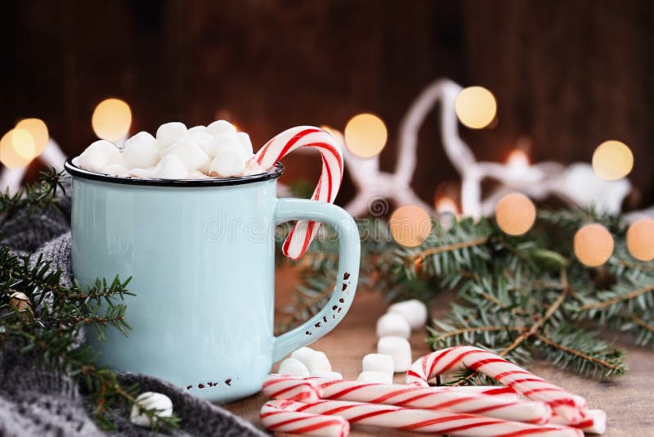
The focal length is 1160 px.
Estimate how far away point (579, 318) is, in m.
0.60
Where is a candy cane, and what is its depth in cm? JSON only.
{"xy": [407, 397], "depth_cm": 46.2}
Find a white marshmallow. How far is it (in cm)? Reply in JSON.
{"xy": [187, 154], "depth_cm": 46.0}
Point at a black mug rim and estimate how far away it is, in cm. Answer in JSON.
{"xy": [173, 182], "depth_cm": 44.8}
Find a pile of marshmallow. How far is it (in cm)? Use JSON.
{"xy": [176, 154], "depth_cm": 46.1}
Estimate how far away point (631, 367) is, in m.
0.54
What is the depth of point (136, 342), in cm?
46.4
